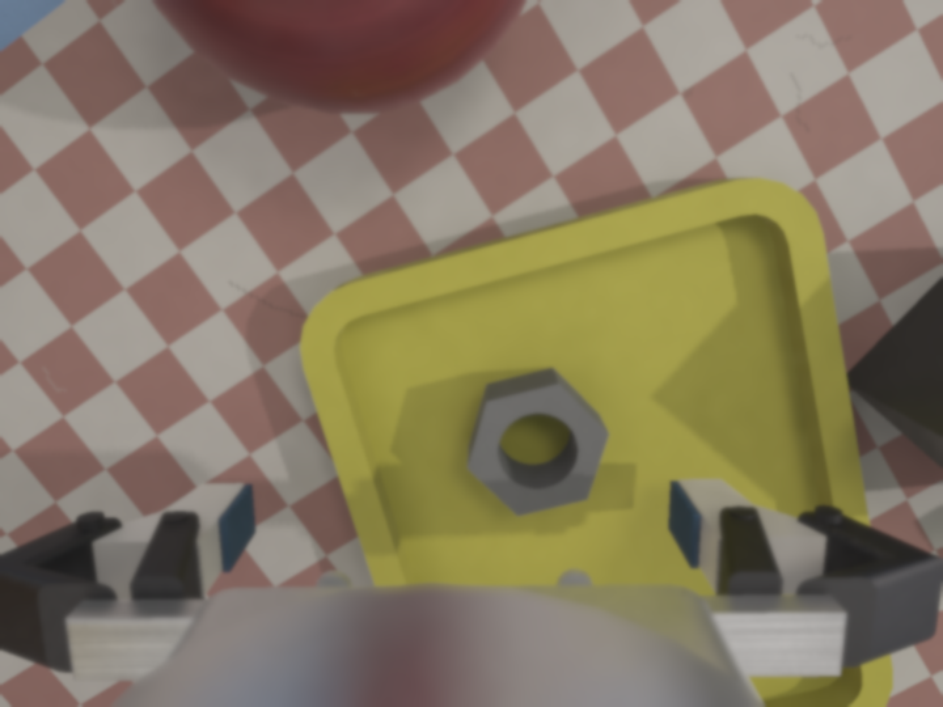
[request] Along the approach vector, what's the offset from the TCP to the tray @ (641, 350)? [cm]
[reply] About 1.2 cm.
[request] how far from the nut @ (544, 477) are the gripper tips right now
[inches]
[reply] About 0.7 in.
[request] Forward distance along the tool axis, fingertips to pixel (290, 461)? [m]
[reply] About 0.016 m.
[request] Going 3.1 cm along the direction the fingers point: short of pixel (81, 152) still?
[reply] No.
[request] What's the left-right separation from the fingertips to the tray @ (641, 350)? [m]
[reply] 0.038 m to the right.
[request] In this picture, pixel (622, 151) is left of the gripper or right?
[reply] Right.
